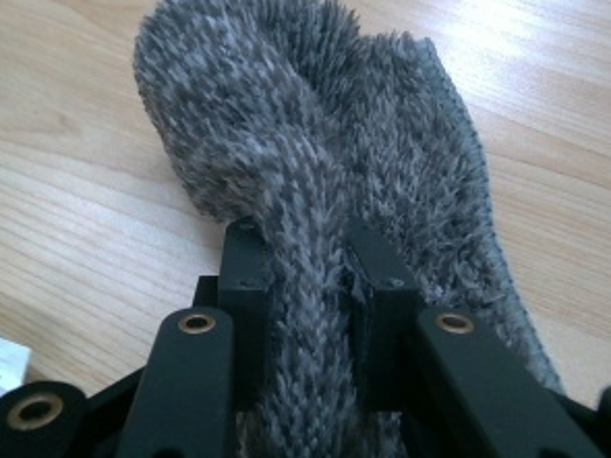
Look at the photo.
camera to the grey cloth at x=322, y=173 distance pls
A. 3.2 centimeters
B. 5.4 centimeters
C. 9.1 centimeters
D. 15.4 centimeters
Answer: C
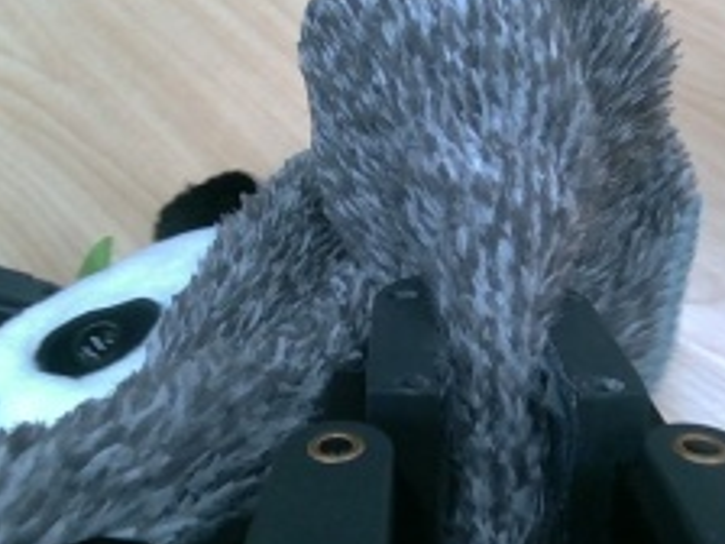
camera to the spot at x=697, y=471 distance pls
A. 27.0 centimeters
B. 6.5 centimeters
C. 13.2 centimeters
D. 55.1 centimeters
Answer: B
